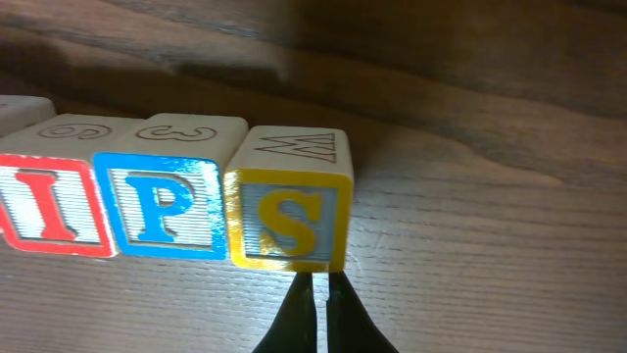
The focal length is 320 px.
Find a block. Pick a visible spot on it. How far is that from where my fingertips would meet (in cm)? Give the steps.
Where the fingertips would meet: at (309, 291), depth ≈ 9.5 cm
Block: at (288, 175), depth ≈ 7.2 cm
Forward = object depth - fingertip depth = 7.2 - 9.5 = -2.3 cm
Right of the fingertips ≈ -0.5 cm
Down from the fingertips ≈ -3.5 cm
Distance = sqrt(forward^2 + right^2 + down^2) = sqrt((-2.3)^2 + (-0.5)^2 + (-3.5)^2) = 4.2 cm
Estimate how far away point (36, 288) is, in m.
0.137
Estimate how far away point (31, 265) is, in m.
0.131
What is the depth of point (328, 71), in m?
0.090
